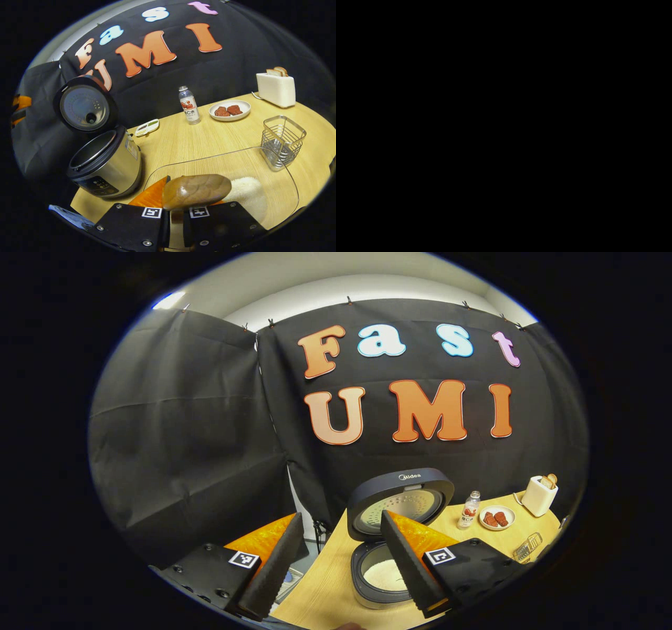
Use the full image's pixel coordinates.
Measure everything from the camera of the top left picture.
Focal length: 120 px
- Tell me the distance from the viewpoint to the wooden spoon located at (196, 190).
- 67 millimetres
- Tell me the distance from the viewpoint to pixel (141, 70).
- 642 millimetres
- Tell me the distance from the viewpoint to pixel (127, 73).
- 658 millimetres
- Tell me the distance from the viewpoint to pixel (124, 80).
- 688 millimetres
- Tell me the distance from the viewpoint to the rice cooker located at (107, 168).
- 203 millimetres
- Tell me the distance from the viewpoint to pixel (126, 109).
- 800 millimetres
